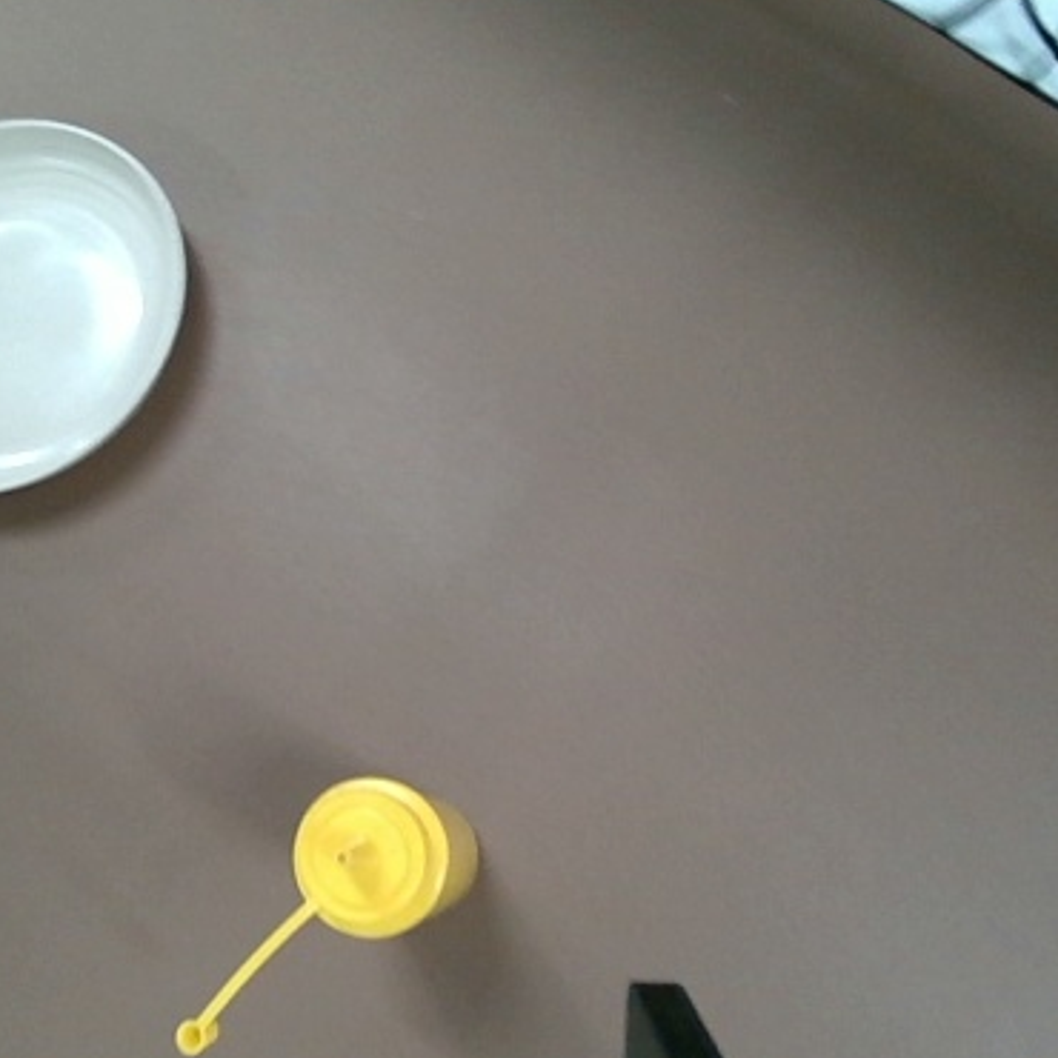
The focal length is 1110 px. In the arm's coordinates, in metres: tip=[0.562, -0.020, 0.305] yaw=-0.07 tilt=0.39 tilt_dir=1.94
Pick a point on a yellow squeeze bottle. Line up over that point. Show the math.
Yellow squeeze bottle: at (387, 856)
Where the gripper would land: (482, 916)
Offset right in the picture ~ -0.015 m
Offset up in the picture ~ 0.023 m
Picture right, in the arm's axes = (cos(yaw), sin(yaw)) = (cos(-0.07), sin(-0.07)) = (0.998, -0.070)
Picture up, in the arm's axes = (-sin(yaw), cos(yaw)) = (0.070, 0.998)
Move = offset right * picture right + offset up * picture up = -0.015 * (0.998, -0.070) + 0.023 * (0.070, 0.998) = (-0.013, 0.024) m
Target = tip + move = (0.562, -0.020) + (-0.013, 0.024) = (0.549, 0.004) m
Distance to move = sqrt((-0.013)**2 + 0.024**2) = 0.027 m
Lined up already (within 0.02 m)? 0.027 >= 0.02, so no
